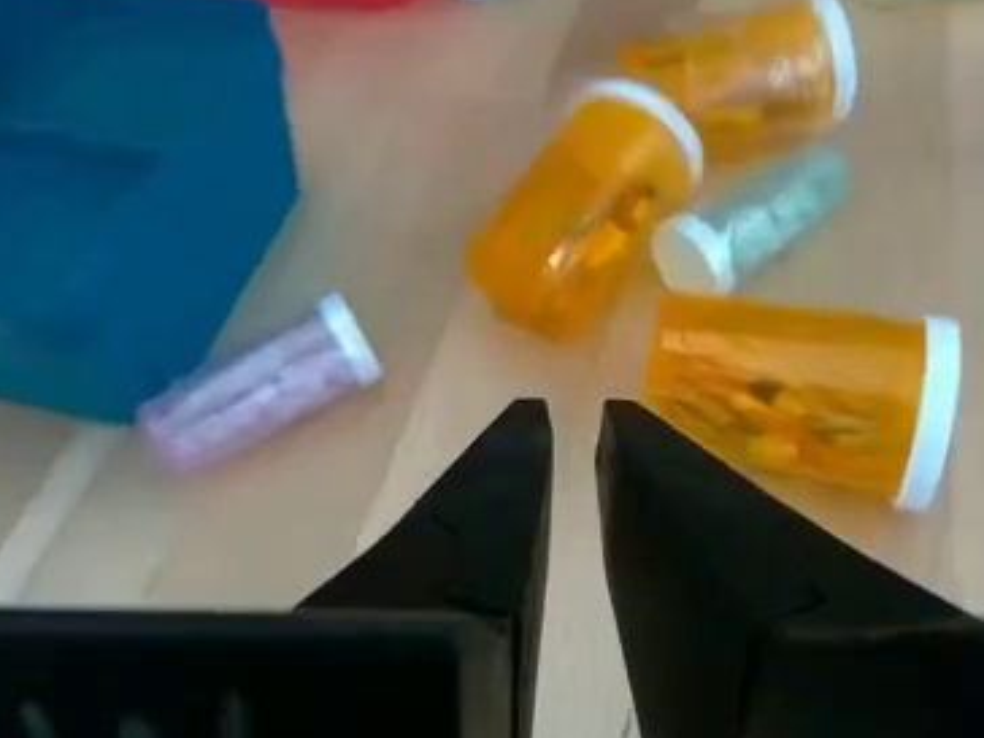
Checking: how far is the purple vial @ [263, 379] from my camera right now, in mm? 232 mm.
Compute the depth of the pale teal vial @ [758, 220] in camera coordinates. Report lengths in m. 0.252 m.
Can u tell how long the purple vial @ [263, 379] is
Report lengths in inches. 2.4 in.
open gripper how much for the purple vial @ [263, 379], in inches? 0.9 in.
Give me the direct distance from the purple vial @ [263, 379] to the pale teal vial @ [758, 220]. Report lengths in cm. 14.6 cm.
